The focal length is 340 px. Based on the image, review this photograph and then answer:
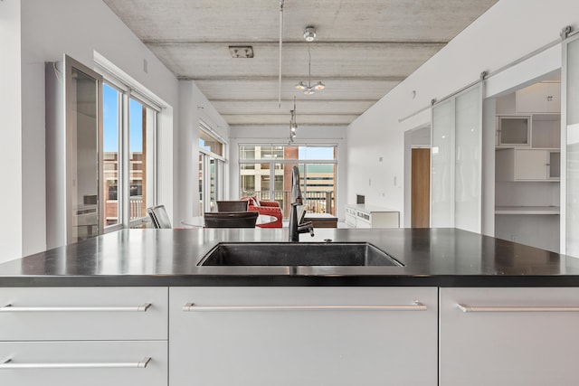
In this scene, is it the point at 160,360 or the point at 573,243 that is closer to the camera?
the point at 160,360

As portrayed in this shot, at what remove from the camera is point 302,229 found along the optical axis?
159 cm

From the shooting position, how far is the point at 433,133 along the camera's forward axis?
442cm

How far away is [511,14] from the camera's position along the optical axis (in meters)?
2.90

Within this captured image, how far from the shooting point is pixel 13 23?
2.15 meters

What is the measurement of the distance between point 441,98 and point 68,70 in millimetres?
3841

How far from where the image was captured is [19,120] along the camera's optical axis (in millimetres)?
2150

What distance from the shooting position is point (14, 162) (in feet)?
7.07

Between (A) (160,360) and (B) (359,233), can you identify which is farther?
(B) (359,233)

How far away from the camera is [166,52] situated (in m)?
4.36

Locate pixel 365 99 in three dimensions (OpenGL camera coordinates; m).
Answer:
(1.53, 1.86, -6.86)

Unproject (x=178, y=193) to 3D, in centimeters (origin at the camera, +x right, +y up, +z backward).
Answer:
(-176, 0, -547)

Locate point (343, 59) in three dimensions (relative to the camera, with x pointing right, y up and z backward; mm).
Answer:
(715, 1779, -4566)

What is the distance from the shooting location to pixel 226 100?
6.93 metres

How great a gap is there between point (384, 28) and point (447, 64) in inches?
37.5

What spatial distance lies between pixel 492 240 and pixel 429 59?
3621 millimetres

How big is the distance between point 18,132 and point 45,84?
0.44m

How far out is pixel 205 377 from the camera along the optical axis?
1.01 metres

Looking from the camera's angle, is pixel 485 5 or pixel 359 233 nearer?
pixel 359 233

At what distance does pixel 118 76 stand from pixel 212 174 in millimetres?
4844

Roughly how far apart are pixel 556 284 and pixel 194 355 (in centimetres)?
108

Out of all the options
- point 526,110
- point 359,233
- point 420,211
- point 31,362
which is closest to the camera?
point 31,362

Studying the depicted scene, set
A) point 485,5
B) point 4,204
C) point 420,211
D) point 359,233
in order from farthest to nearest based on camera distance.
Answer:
point 420,211 → point 485,5 → point 4,204 → point 359,233
